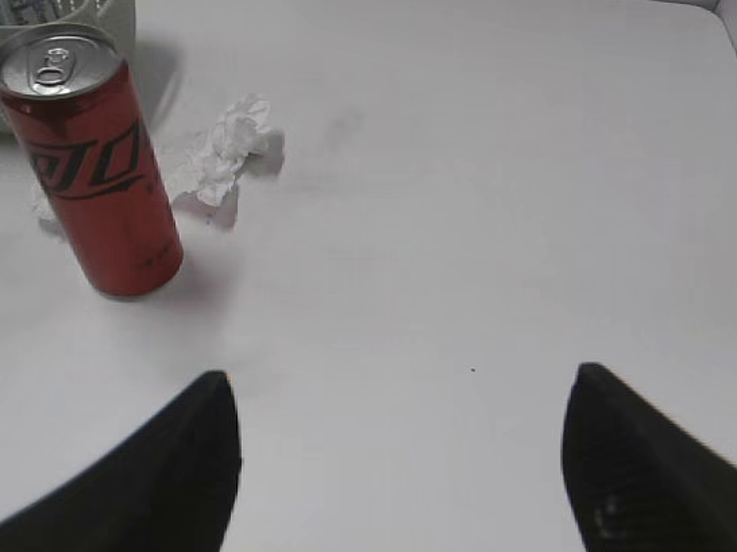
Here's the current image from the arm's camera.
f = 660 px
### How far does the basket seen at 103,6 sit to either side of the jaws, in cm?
18.9 cm left

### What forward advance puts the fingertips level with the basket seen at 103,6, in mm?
373 mm

